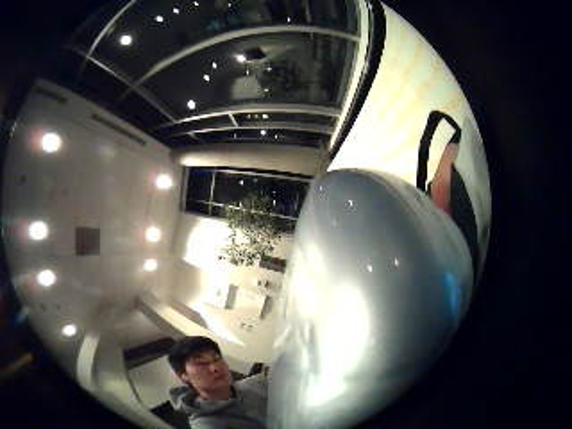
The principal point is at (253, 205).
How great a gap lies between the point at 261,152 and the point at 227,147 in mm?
743

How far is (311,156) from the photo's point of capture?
2.497 metres

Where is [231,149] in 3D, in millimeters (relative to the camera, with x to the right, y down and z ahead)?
(-465, -1175, 2764)

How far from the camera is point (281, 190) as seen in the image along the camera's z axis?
363.7 cm

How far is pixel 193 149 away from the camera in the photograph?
2.948 metres

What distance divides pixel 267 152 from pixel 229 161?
827 millimetres

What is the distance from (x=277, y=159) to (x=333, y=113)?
4.326 ft

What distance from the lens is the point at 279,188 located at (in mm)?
3649

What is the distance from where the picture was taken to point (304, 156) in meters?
2.522

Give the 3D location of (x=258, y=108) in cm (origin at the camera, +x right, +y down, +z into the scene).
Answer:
(7.2, -154.0, 190.9)

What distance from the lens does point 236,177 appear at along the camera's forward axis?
12.775ft

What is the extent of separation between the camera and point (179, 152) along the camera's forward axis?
302.4 centimetres

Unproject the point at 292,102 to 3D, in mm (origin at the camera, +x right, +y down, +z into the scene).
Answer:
(609, -1624, 1827)

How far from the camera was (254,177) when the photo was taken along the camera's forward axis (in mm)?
3798

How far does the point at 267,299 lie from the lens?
3.270 m
